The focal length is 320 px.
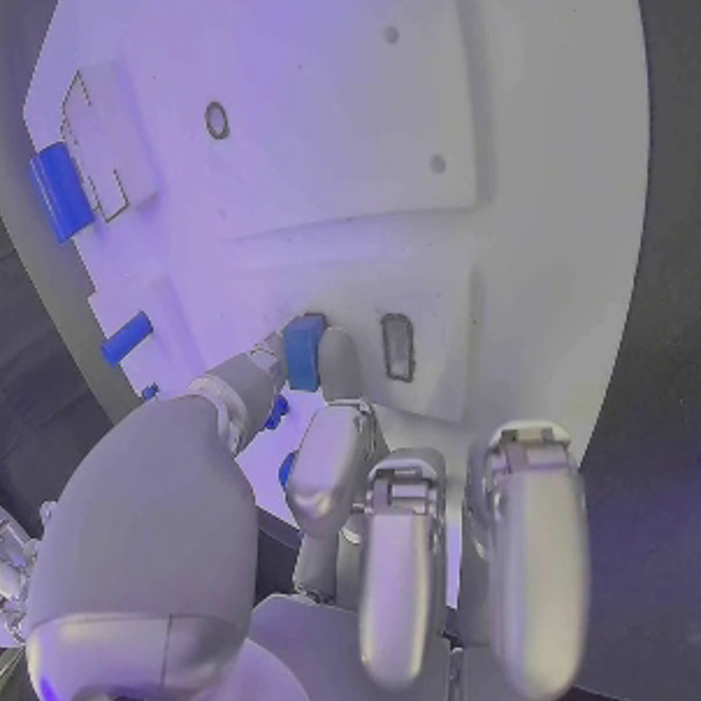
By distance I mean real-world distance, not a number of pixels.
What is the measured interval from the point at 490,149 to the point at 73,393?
1.343 metres

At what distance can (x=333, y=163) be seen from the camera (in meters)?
0.099

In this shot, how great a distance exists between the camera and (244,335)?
0.169 m

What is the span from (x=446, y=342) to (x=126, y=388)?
0.436 meters

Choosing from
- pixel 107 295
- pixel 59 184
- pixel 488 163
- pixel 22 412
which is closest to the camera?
pixel 488 163

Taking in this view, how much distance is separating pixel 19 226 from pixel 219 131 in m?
0.524

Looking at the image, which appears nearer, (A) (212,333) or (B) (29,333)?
(A) (212,333)

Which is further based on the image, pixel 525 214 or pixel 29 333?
pixel 29 333

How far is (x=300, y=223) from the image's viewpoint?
0.116 metres

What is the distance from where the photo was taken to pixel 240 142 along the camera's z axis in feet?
0.359

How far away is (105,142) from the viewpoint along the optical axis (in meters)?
0.121

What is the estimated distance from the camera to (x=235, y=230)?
13.1 centimetres

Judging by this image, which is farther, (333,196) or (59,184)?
(59,184)

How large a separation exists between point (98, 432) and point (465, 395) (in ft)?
4.617

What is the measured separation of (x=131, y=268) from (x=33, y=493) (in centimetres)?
119.5

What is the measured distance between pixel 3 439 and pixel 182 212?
1172 millimetres

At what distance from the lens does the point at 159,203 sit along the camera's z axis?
0.153 meters

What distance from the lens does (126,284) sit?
199 mm

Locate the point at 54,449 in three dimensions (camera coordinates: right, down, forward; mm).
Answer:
(-1099, 252, 796)

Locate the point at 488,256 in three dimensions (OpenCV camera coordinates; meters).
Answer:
(0.045, -0.025, 0.098)

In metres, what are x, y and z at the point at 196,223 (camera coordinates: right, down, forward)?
(-0.077, -0.056, 0.148)

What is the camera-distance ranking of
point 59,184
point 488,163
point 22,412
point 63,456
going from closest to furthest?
point 488,163 < point 59,184 < point 22,412 < point 63,456

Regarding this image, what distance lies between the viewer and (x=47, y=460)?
2.511 feet
